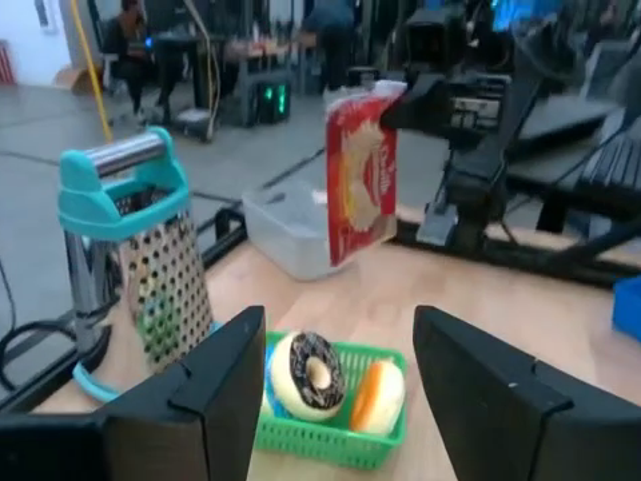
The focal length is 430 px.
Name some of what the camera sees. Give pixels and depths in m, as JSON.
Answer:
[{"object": "donut", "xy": [306, 372], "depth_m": 0.386}]

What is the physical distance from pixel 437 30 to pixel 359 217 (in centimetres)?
20.2

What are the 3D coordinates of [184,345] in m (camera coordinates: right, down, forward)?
(-0.140, 0.108, 0.438)

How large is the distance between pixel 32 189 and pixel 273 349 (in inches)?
130.13

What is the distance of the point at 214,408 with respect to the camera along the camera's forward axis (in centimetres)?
6.2

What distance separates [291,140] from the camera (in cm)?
435.9

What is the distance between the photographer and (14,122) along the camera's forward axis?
4.598 metres

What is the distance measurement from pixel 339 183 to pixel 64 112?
18.767ft

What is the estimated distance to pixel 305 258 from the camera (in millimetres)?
626

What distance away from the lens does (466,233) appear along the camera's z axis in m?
0.740

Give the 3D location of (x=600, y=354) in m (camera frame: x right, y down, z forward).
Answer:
(0.342, 0.140, 0.543)

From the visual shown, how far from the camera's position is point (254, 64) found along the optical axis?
474.1cm

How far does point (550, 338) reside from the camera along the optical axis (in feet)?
1.857

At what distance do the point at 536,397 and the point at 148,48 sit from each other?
15.531 feet

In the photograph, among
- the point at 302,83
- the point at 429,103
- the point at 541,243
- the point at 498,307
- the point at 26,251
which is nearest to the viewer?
the point at 429,103

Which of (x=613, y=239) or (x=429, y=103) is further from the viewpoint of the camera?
(x=613, y=239)

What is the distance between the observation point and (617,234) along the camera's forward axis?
655mm

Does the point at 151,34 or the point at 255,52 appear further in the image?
the point at 255,52
